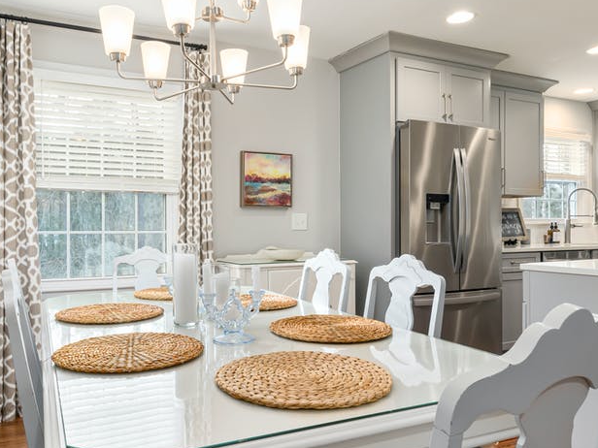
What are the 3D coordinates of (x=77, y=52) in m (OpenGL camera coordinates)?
(-1.45, 1.12, -3.43)

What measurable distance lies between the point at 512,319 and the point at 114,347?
12.3 ft

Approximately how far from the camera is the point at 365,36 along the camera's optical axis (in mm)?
3938

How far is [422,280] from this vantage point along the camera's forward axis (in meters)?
2.09

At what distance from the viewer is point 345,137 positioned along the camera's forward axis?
4.41 metres

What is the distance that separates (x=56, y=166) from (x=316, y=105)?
6.74 ft

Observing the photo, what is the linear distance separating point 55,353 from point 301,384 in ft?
2.36

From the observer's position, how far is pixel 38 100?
131 inches

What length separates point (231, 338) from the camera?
159 cm

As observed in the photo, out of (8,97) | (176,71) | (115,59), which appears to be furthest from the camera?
(176,71)

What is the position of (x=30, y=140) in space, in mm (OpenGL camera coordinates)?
(-1646, 512, -3174)

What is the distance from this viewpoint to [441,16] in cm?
361

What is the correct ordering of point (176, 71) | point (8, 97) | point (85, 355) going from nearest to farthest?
point (85, 355) → point (8, 97) → point (176, 71)

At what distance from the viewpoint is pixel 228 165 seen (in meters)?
3.95

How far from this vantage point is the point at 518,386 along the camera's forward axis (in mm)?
669

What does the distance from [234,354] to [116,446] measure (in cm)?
64

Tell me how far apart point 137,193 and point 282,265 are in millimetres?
1158

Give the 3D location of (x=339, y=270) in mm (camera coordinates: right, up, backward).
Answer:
(179, -216, -2496)

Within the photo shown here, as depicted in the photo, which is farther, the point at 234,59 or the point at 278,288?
the point at 278,288

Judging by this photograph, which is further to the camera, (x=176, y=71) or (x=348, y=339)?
(x=176, y=71)

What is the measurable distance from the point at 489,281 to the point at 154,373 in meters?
3.48

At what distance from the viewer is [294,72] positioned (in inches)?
82.2

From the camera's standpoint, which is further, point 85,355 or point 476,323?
point 476,323
